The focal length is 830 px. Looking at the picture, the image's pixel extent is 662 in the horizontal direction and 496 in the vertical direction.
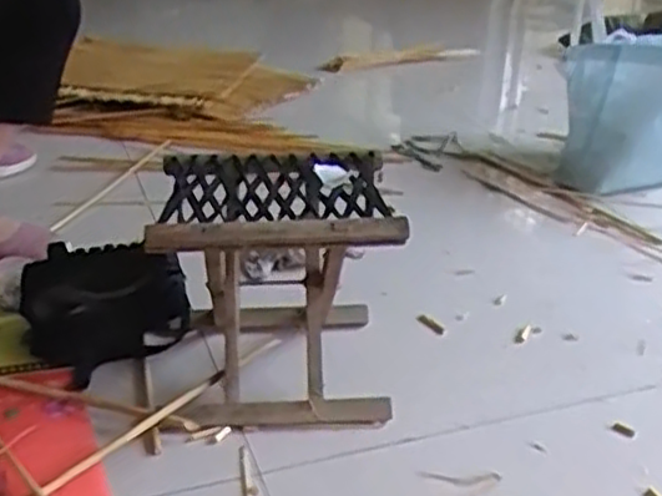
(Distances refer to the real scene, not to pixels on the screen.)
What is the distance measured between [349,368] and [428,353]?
0.451 feet

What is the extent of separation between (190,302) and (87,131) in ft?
2.869

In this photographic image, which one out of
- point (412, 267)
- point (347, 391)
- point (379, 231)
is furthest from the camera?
point (412, 267)

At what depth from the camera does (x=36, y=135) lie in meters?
1.566

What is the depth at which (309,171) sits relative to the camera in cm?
101.1

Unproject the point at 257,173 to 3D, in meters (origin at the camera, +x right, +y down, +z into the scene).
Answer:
(-0.088, -0.089, 0.993)

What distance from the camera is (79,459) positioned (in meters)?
0.897

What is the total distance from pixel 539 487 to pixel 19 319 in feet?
2.278

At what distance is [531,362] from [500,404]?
10.8 centimetres

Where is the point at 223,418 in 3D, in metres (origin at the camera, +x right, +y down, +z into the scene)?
(-0.124, 0.196, 0.955)

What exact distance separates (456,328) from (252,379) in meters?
0.316

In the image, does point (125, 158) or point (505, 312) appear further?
point (125, 158)

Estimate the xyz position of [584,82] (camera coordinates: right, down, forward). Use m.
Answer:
(0.492, -0.322, 1.654)

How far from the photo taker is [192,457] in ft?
3.037

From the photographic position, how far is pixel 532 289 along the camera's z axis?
4.170ft

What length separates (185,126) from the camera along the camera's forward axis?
6.135 ft

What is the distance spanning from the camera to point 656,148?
1569mm

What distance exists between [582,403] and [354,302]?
1.072 feet

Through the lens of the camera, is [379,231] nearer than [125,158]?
Yes

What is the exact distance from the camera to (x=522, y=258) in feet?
4.453

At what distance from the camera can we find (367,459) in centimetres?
93.4

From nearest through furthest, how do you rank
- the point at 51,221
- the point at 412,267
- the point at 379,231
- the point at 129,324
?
1. the point at 379,231
2. the point at 129,324
3. the point at 412,267
4. the point at 51,221

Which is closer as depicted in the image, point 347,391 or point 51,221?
point 347,391
